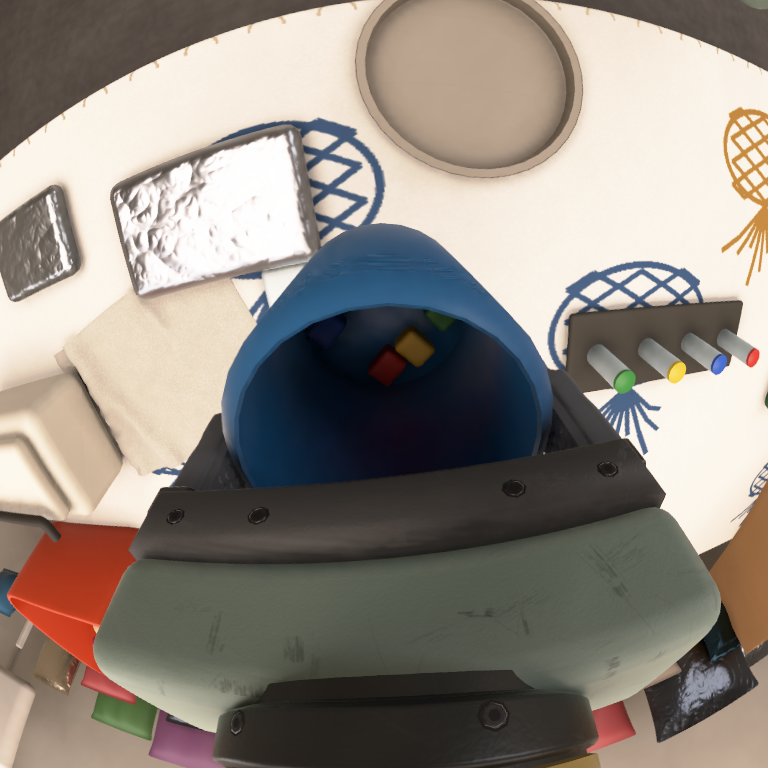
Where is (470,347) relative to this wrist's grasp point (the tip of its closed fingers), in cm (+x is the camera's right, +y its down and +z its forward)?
(4.6, -1.7, 4.2)

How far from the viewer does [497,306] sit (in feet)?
0.310

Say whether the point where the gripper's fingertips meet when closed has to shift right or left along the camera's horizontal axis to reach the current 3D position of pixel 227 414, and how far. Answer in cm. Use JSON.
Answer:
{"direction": "left", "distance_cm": 4.7}

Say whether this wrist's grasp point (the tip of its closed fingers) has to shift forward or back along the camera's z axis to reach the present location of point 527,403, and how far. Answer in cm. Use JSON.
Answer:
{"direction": "back", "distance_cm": 3.7}

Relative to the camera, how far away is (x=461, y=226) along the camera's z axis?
363mm

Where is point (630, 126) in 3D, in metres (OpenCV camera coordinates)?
(0.273, -0.285, 0.297)

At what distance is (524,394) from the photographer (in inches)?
5.12

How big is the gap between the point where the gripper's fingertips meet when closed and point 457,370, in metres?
0.064

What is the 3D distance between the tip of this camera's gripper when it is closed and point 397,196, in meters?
0.259

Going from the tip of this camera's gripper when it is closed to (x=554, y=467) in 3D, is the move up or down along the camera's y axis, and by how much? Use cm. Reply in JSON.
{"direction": "down", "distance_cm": 1.9}

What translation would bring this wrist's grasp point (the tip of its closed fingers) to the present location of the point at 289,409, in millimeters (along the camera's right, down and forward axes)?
(-45, 14, 8)

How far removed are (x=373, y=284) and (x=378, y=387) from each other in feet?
0.512

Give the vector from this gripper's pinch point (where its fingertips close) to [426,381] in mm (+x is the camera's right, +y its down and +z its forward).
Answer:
(25, 1, 70)

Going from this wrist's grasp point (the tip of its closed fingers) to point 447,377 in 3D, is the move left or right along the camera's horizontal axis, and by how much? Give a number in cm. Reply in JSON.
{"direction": "right", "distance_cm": 3.5}

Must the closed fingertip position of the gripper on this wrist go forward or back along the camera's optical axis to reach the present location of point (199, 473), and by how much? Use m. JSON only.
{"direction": "back", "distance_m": 0.059}

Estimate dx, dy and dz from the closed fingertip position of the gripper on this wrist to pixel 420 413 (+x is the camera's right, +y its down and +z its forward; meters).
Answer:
(0.019, 0.019, 0.046)

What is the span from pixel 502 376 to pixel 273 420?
9.7 centimetres

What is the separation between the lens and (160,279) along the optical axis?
345 millimetres

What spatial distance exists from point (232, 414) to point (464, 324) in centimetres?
15.6

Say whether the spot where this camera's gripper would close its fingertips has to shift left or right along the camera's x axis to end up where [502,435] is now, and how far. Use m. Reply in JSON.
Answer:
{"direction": "right", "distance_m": 0.045}
